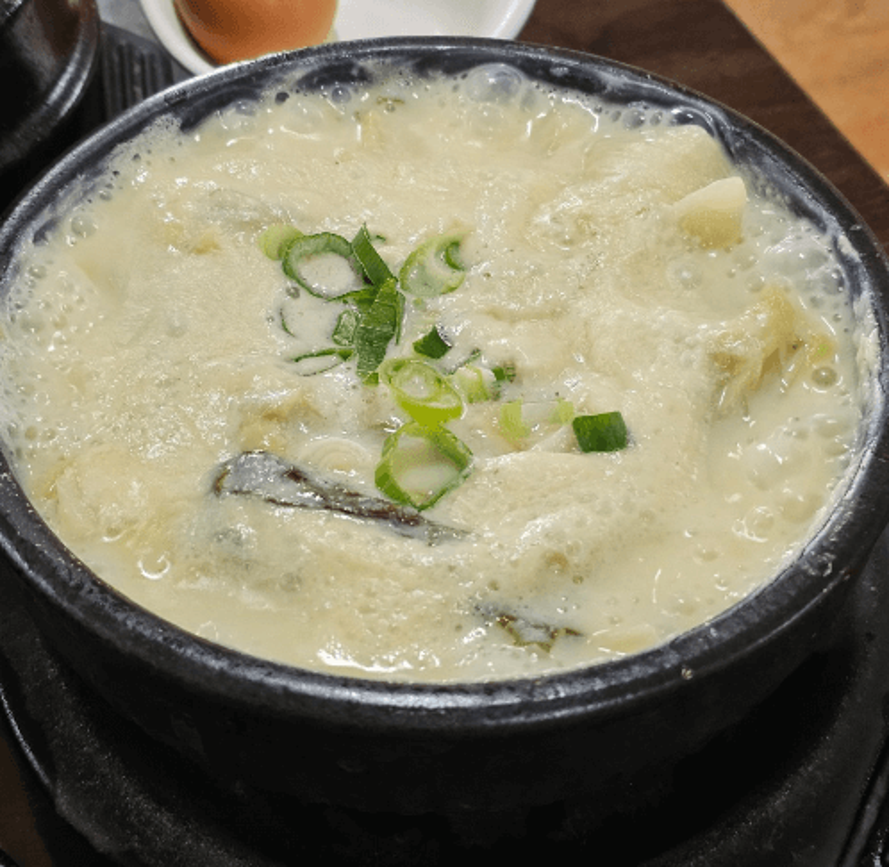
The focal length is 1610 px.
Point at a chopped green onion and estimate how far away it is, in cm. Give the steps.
Pixel: (377, 329)
Opposite edges: (361, 377), (393, 277)
Size in the image = sqrt((393 - 361)^2 + (377 - 277)^2) = 105 px
True size: about 1.8 cm
Distance from the camera = focal length * true size / size in the image = 1610 * 1.8 / 105 = 27.6 cm
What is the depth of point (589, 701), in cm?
21.2
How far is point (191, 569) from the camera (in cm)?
24.2
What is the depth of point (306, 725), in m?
0.21
